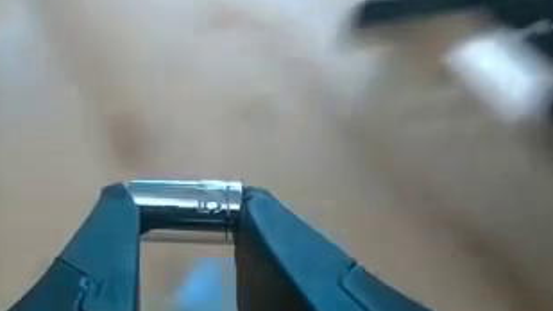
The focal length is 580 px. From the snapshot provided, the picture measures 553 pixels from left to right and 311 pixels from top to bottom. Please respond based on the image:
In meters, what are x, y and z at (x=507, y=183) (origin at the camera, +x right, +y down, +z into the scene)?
(0.105, 0.012, 0.300)

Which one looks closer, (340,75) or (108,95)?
(108,95)

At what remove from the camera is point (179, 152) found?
10.57 inches

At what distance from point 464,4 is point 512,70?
0.05m

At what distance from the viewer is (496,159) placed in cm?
30.9

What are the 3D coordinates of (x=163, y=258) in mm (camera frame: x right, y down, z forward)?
(-44, 40, 227)

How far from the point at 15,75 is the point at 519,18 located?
26.8 centimetres

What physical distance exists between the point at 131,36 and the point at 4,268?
0.16m

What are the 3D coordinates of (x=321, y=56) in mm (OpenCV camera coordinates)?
(24, -57, 339)

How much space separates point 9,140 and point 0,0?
0.12m

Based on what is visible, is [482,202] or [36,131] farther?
[482,202]

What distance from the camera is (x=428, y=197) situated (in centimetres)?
28.2

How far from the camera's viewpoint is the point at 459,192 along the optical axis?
28.9 centimetres

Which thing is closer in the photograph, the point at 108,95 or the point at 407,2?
the point at 108,95

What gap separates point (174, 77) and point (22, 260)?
0.13 m

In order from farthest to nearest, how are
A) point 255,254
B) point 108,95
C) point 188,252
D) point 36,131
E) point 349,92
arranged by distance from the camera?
1. point 349,92
2. point 108,95
3. point 36,131
4. point 188,252
5. point 255,254

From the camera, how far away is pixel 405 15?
0.38 m

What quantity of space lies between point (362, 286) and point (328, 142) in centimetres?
22.1

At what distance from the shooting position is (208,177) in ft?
0.86

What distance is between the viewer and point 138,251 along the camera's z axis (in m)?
0.08

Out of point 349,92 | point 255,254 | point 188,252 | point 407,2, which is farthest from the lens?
point 407,2

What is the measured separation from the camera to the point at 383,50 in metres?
0.35

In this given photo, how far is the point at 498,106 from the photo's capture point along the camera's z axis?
0.34 meters
